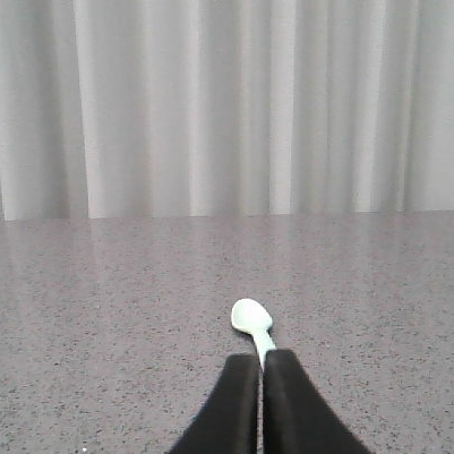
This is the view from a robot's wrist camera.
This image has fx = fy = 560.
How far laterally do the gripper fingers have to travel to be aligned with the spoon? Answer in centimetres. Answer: Left 0.1 centimetres.
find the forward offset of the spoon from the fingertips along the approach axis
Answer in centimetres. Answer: Approx. 29.0 centimetres.
